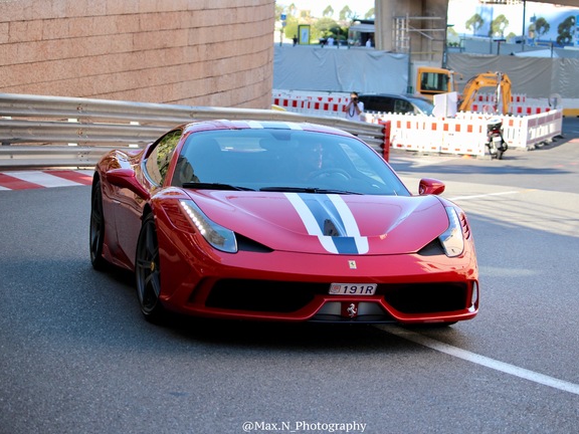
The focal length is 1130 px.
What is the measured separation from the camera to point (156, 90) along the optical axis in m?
23.3

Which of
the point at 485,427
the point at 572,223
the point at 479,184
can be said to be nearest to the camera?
the point at 485,427

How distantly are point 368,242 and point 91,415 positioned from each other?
1916 millimetres

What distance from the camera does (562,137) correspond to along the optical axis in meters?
37.1

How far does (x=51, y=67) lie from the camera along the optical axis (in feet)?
65.4

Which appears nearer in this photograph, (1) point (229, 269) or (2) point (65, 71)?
(1) point (229, 269)

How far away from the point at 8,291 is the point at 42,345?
1502mm

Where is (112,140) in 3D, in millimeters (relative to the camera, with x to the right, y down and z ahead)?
(-2672, -1158, 16978)

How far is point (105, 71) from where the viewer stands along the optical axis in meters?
21.5

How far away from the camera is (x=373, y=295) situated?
5.65 metres

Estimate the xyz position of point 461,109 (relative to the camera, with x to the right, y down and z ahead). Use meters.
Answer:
(6.10, -3.82, 39.76)

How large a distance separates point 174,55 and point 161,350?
741 inches

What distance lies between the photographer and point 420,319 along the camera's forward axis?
5834 millimetres

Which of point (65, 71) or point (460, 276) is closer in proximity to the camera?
point (460, 276)

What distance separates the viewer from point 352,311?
5654 mm

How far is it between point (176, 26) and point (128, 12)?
1973 mm

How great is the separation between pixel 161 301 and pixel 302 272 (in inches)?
33.6

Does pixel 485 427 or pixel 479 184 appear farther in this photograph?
pixel 479 184

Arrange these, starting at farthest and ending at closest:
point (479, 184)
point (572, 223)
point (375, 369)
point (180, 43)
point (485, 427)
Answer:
point (180, 43) → point (479, 184) → point (572, 223) → point (375, 369) → point (485, 427)

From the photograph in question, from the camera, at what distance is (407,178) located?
19.5m

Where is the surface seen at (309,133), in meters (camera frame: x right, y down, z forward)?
(0.13, -0.54, 7.23)

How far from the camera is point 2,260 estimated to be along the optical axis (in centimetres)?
812

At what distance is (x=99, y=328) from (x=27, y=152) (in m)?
9.91
